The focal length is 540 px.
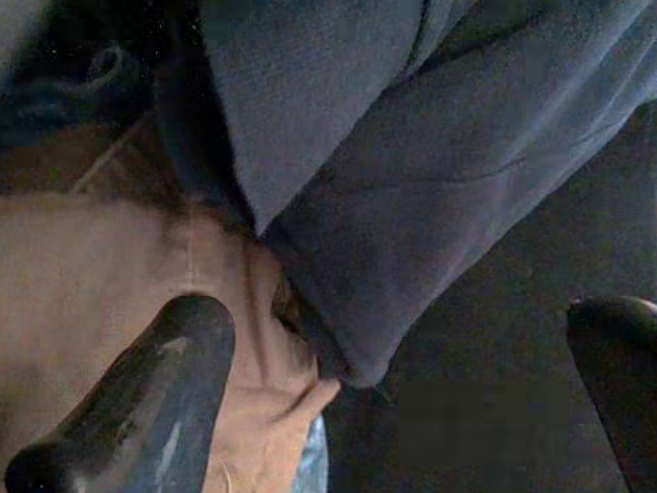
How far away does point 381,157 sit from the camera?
131 mm

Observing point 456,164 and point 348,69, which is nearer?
point 348,69

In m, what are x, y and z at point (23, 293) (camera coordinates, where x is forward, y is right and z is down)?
(0.116, -0.067, 0.010)

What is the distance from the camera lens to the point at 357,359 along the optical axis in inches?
6.81

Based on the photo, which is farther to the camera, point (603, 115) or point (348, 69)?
point (603, 115)

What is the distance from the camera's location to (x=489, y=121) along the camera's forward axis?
139 millimetres

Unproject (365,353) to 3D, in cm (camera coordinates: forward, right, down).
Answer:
(17.4, 1.2, 3.5)

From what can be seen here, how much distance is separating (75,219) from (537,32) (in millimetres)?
121

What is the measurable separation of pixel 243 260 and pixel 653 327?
98mm

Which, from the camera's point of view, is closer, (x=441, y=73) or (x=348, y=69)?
(x=348, y=69)

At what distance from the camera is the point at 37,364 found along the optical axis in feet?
0.369

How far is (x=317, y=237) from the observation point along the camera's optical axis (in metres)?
0.144

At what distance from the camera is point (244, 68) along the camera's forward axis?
0.283ft

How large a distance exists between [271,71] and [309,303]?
0.078 metres

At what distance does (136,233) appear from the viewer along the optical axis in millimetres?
131

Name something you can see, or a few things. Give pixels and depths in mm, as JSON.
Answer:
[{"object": "blue garment", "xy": [420, 115], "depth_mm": 134}, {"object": "brown garment", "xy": [47, 301], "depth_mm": 118}]

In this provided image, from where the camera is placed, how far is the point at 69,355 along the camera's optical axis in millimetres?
116
